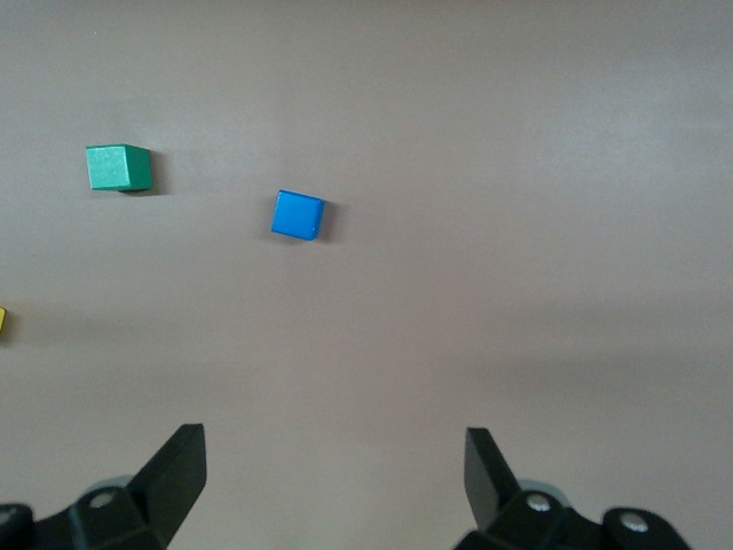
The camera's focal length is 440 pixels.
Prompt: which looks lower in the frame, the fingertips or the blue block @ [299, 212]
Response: The fingertips

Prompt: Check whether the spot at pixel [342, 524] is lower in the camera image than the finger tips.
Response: Yes

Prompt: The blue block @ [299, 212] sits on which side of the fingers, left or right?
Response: Left

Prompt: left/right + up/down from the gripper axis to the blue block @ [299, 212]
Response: Left 0.066 m / up 0.093 m

